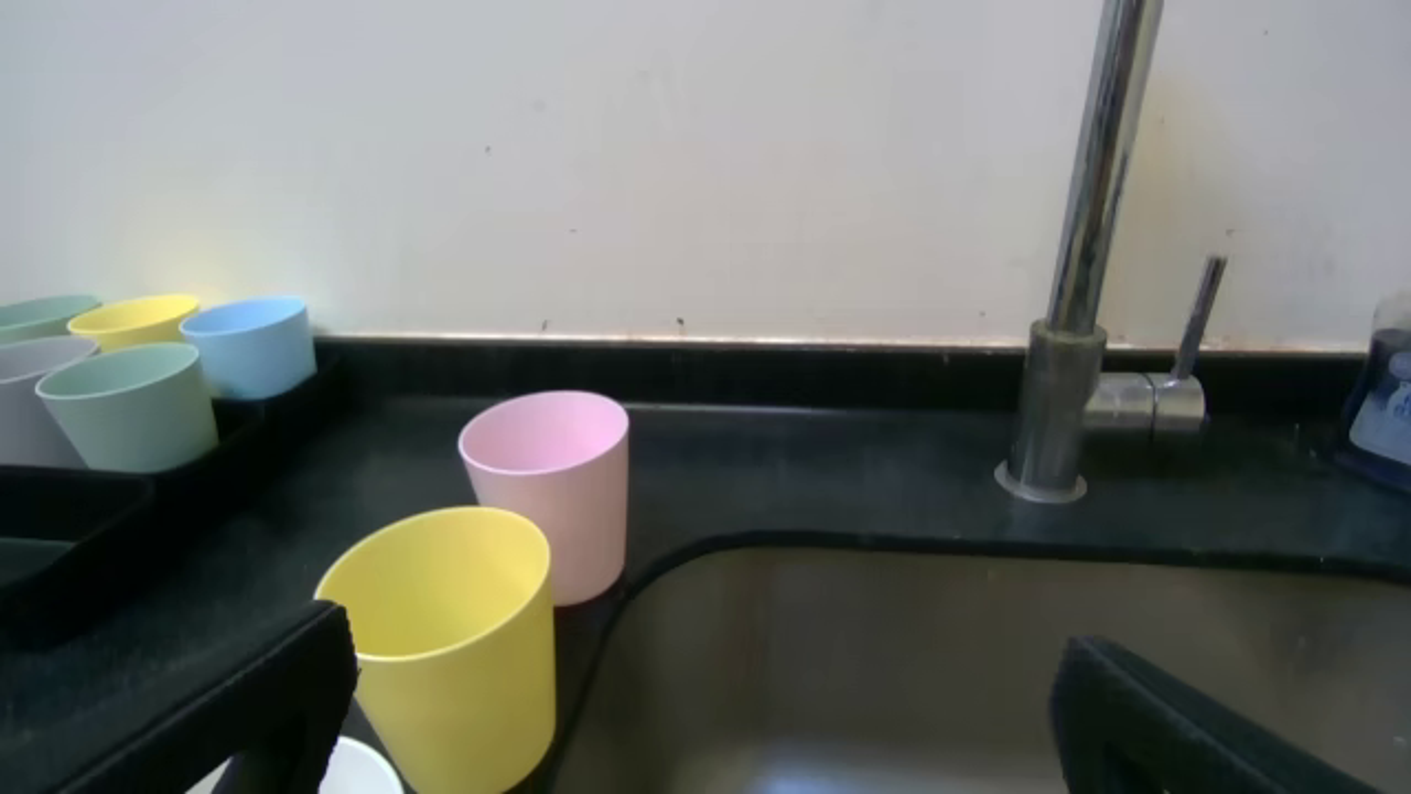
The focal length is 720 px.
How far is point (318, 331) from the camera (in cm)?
54.3
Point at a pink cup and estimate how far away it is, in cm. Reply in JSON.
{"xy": [545, 440], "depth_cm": 35.6}
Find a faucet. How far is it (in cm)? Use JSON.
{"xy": [1074, 400], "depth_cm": 37.9}
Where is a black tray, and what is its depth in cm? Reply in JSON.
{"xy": [60, 576], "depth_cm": 32.7}
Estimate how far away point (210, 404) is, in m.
0.44
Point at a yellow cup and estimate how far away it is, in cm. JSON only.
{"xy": [124, 323], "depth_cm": 50.7}
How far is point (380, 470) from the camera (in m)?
0.46
